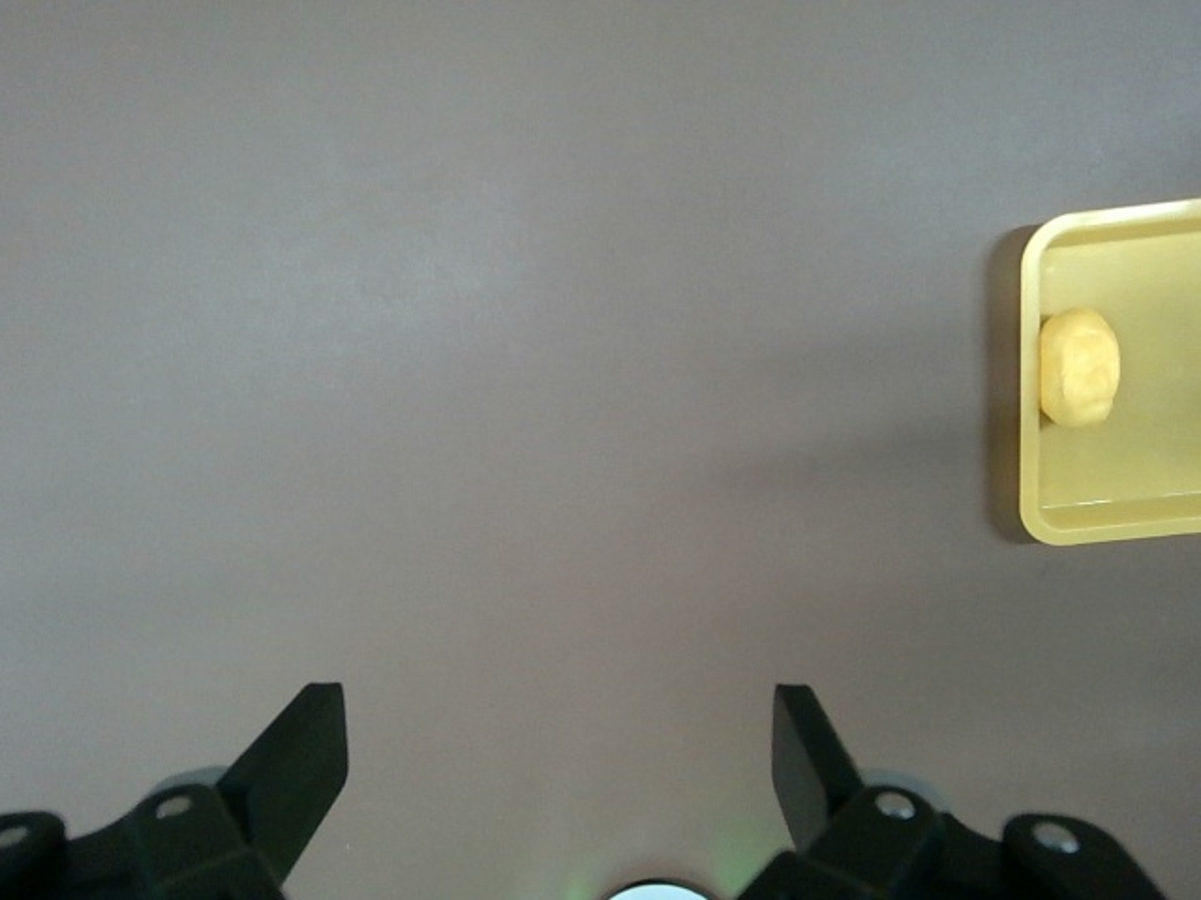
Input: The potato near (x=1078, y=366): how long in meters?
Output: Around 0.089 m long.
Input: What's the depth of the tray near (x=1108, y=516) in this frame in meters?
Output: That's 0.603 m.
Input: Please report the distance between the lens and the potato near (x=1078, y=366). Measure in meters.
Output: The depth is 0.546 m.
